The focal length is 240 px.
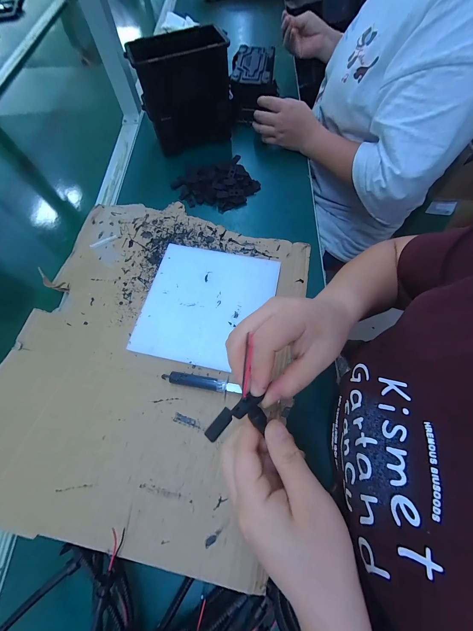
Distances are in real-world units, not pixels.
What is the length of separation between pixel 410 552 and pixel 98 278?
1.600ft

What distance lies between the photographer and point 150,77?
40.8 centimetres

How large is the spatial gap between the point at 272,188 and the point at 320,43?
40.4 centimetres

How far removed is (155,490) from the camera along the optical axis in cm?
27.6

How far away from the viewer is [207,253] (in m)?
0.420

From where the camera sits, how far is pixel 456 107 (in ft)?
1.080

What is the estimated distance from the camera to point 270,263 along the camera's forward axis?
0.412m

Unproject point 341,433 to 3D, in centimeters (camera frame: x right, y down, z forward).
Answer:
(11.2, 12.7, 25.6)

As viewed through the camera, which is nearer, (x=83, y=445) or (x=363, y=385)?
(x=363, y=385)

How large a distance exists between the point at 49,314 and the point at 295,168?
0.554 metres

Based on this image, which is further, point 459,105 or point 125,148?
point 125,148

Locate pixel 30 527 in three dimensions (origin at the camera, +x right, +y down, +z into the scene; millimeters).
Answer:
(-218, 224, 254)

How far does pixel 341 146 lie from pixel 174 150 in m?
0.350

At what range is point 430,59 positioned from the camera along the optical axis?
31.8 cm

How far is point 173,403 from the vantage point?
1.075ft

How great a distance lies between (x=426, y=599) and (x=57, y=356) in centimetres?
45.8

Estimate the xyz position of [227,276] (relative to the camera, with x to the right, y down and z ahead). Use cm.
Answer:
(-1.5, -6.4, 40.0)

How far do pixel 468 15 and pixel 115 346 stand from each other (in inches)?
24.38

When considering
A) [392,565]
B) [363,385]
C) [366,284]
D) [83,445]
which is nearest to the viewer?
[392,565]

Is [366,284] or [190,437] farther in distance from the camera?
[190,437]

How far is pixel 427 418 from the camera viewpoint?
18.1 centimetres

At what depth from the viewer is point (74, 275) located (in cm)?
41.5

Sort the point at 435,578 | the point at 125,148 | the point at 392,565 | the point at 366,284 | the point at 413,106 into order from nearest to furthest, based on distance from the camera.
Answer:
the point at 435,578, the point at 392,565, the point at 366,284, the point at 413,106, the point at 125,148
